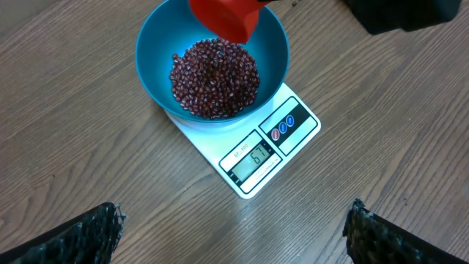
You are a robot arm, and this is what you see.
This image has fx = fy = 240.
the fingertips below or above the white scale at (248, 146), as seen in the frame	Below
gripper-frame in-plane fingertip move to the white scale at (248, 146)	Right: 16 mm, then down: 81 mm
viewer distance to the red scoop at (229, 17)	205 mm
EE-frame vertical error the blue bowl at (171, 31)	Up: 55 mm
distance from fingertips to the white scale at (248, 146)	218 mm
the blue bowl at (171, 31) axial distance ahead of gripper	253 mm
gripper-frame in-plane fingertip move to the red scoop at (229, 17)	Left: 6 mm, then up: 71 mm
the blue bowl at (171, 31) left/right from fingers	Left: 81 mm
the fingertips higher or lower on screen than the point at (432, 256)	Higher
